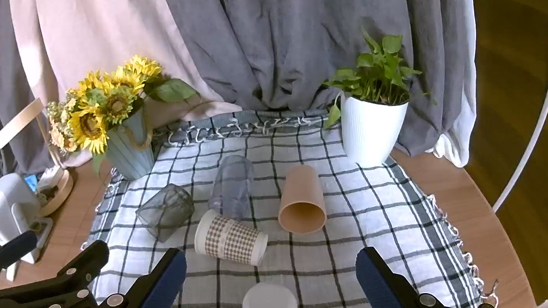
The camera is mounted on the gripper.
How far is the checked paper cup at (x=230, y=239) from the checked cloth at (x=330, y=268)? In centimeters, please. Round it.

15 centimeters.

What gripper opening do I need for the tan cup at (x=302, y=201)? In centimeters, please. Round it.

7 centimeters.

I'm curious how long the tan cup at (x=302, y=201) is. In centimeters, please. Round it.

12 centimeters.

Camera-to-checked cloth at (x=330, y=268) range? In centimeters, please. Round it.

34 centimeters.

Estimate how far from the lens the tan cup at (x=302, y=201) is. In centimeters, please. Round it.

34 centimeters.

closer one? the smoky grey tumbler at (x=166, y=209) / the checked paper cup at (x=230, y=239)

The checked paper cup.

